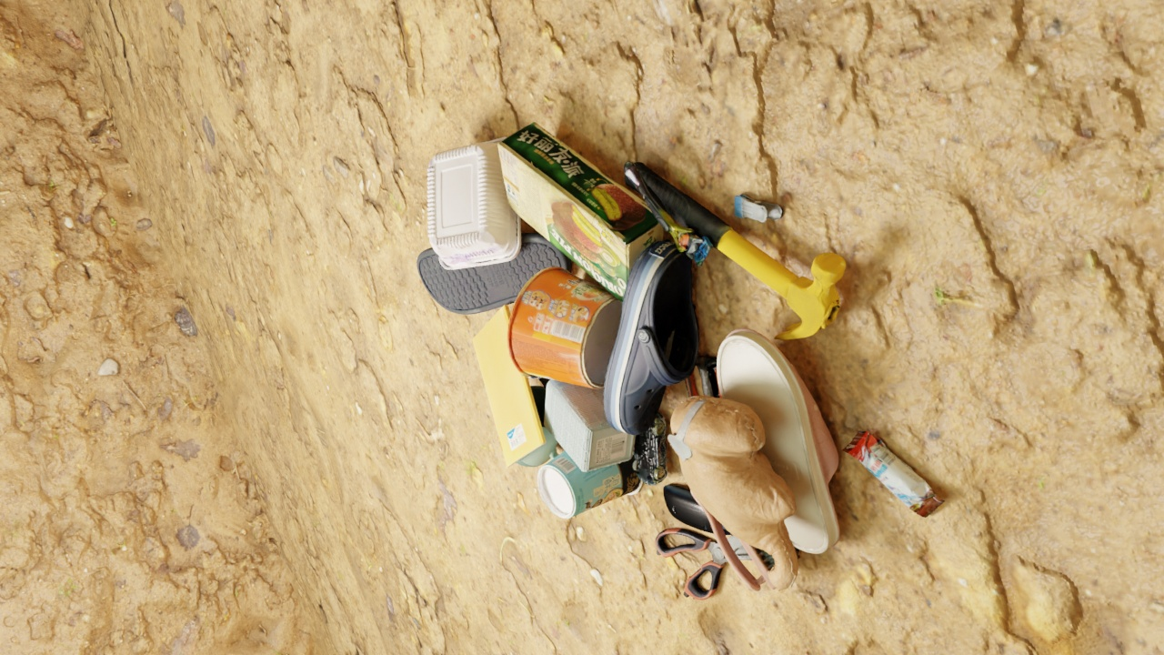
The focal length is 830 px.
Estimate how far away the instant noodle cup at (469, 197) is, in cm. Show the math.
Endpoints: (474, 144), (474, 267)
Actual size ≈ 16.8 cm
Size in pixels = 267 - 144 = 123 px
Distance = focal length * actual size / size in pixels = 830 * 16.8 / 123 = 113.4 cm
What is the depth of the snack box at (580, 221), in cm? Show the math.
Endpoints: (499, 142), (637, 257)
Actual size ≈ 22.0 cm
Size in pixels = sqrt((637 - 499)^2 + (257 - 142)^2) = 180 px
Distance = focal length * actual size / size in pixels = 830 * 22.0 / 180 = 101.4 cm
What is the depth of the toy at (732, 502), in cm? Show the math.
Endpoints: (696, 395), (781, 590)
Actual size ≈ 22.9 cm
Size in pixels = sqrt((781 - 696)^2 + (590 - 395)^2) = 213 px
Distance = focal length * actual size / size in pixels = 830 * 22.9 / 213 = 89.2 cm
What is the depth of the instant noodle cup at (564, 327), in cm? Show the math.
Endpoints: (566, 271), (540, 377)
Actual size ≈ 14.0 cm
Size in pixels = sqrt((566 - 540)^2 + (377 - 271)^2) = 109 px
Distance = focal length * actual size / size in pixels = 830 * 14.0 / 109 = 106.6 cm
